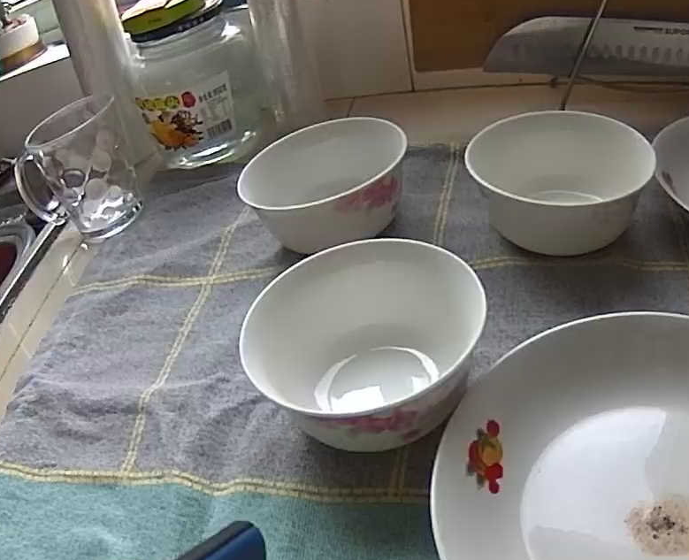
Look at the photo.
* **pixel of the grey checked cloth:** 180,274
